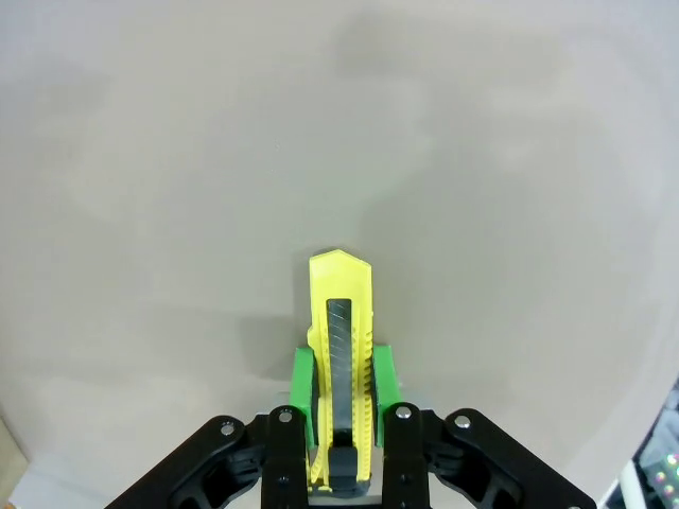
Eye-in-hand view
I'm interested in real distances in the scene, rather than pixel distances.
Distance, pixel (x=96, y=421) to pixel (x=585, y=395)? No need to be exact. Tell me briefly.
The estimated distance from pixel (x=585, y=395) to pixel (x=96, y=421) is 28 cm.
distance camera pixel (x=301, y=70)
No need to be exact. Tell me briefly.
Pixel (x=301, y=70) sits 12 cm from the camera.
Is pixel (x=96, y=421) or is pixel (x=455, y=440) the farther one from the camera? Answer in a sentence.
Between pixel (x=455, y=440) and pixel (x=96, y=421), the one that lies farther from the camera is pixel (x=96, y=421).
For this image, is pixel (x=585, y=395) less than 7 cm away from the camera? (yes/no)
No.
